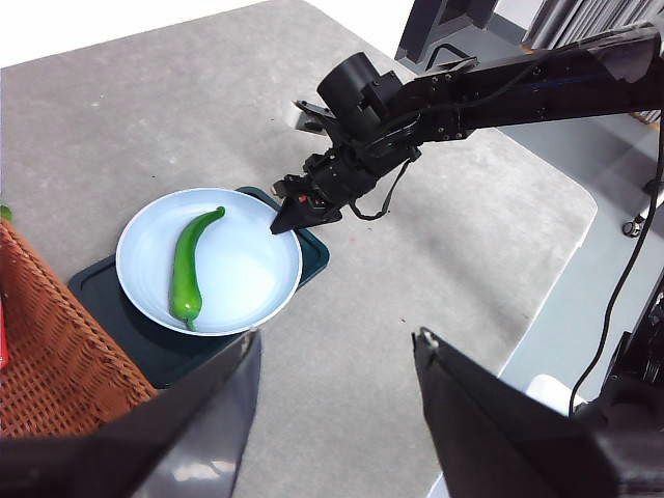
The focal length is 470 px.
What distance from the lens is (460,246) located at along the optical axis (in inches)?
27.55

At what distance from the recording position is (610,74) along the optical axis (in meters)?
0.348

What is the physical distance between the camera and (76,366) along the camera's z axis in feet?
1.412

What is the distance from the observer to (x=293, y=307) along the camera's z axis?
558 millimetres

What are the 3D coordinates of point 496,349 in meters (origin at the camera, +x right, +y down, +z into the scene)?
(0.199, 0.126, 0.599)

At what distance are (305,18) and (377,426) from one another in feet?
2.861

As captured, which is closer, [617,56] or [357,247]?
[617,56]

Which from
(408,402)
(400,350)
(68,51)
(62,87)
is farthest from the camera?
(68,51)

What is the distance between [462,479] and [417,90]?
398mm

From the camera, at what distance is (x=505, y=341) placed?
0.610m

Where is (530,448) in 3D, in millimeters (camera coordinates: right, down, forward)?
(29, 30, 71)

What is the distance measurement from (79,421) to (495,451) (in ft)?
1.439

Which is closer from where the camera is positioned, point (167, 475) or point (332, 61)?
point (167, 475)

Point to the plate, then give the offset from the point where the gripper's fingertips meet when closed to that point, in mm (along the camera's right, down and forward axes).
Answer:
(250, 281), offset (-107, 8, 438)

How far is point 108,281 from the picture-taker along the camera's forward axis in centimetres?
51.3

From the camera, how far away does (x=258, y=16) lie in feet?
3.187

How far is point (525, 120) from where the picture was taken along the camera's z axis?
402mm

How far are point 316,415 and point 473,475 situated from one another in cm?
41.5

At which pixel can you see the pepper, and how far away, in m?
(189, 272), 0.527 m

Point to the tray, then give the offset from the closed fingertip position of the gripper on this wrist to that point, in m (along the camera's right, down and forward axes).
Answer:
[157, 348], offset (-0.187, 0.070, 0.358)
